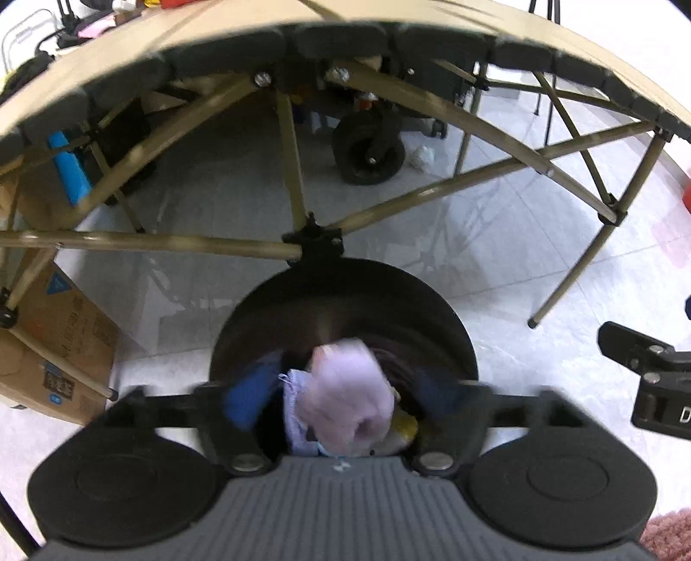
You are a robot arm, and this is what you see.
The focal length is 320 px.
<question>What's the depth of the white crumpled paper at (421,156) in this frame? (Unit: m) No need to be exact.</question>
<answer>Roughly 0.79 m</answer>
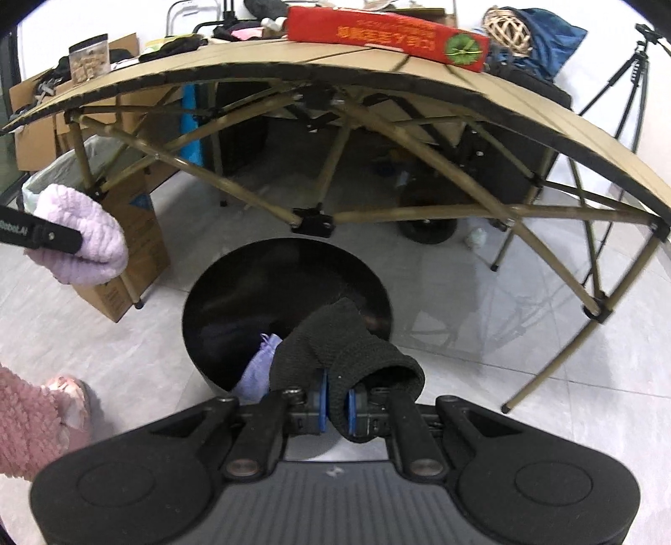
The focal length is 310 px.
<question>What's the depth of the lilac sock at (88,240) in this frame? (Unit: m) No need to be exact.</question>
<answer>Roughly 0.19 m</answer>
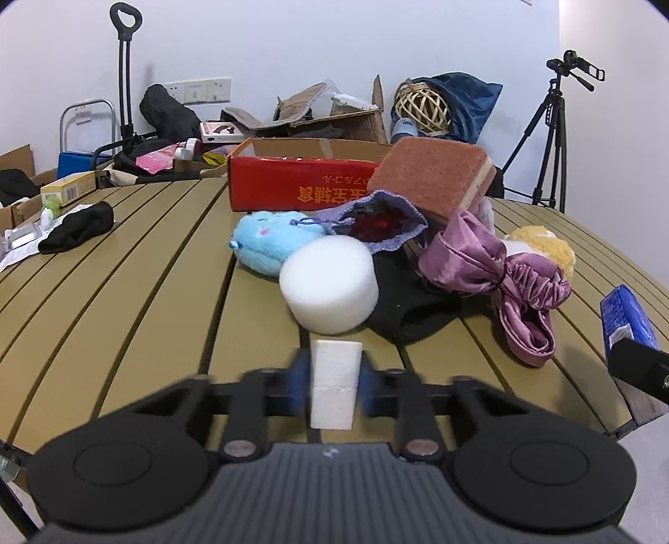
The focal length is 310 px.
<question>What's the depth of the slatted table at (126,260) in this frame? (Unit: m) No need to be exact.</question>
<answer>Roughly 0.26 m</answer>
